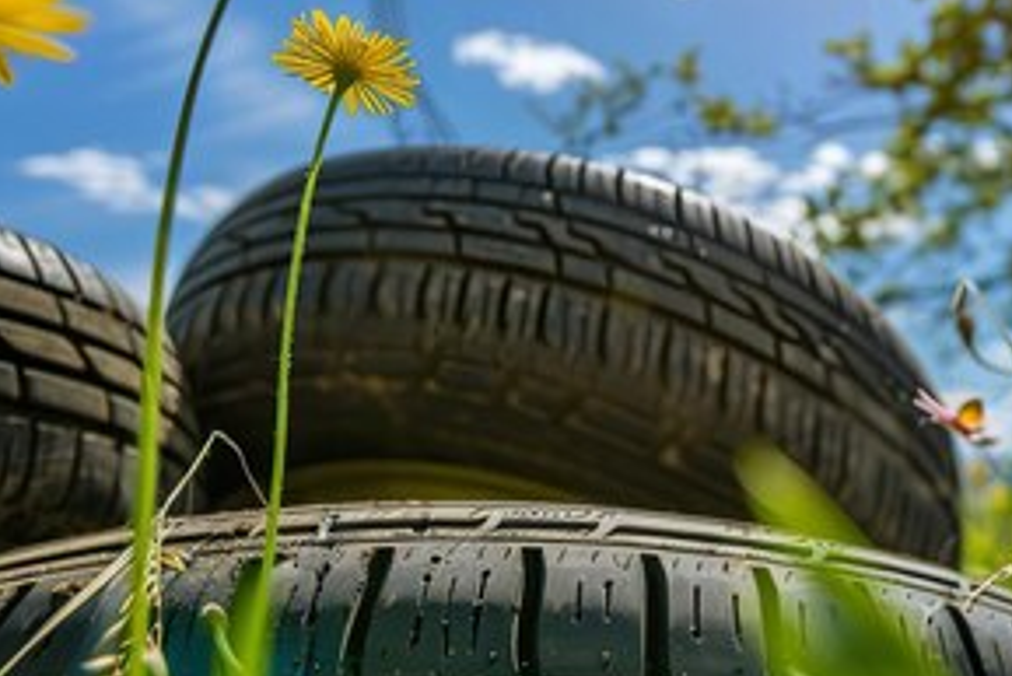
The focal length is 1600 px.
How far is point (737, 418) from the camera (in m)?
1.125
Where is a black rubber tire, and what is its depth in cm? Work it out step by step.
Location: (555, 345)
Endpoints: (183, 281), (947, 443)
Apparent size = √((947 − 183)² + (443 − 281)²) = 781 px
True size ≈ 56.2 cm
Depth = focal length × true size ÷ apparent size = 1600 × 56.2 ÷ 781 = 115.1 cm
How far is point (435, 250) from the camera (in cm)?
113.0
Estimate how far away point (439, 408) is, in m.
1.140
